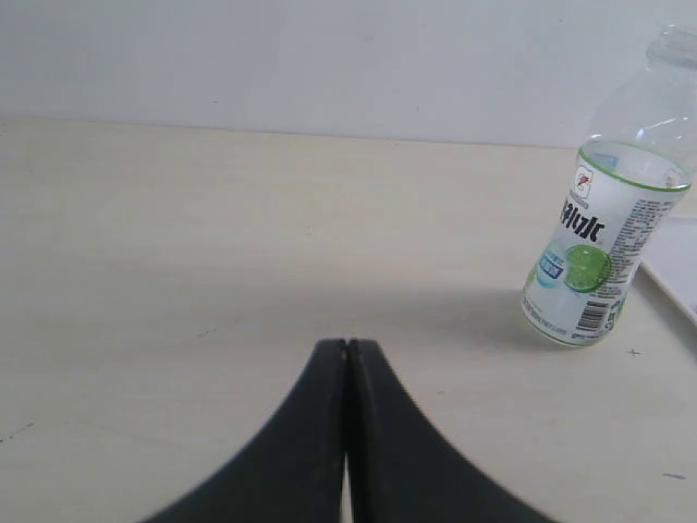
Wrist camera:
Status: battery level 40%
Camera distance of the bottle at x=602, y=229, in centimetres? Reply in plain English.
Depth: 36 centimetres.
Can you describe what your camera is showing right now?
I see a clear plastic bottle with a white and green label standing at the right side of a light-coloured table, with my dark gripper at the bottom of the view.
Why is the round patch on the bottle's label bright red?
The round patch on the label is actually green, not red.
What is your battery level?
It's at 40%.
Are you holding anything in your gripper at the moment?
No, my gripper isn't holding anything.
Depth-wise, which is further back, the spot at pixel x=633, y=357 or the spot at pixel x=295, y=110? Reply in plain English.
The spot at pixel x=295, y=110 is the farther one.
Give me the depth of the spot at pixel x=539, y=36. Give it in centimetres. Reply in plain English.
The camera is 65 centimetres from the spot at pixel x=539, y=36.
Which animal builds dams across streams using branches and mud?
Beavers build dams across streams using branches and mud.
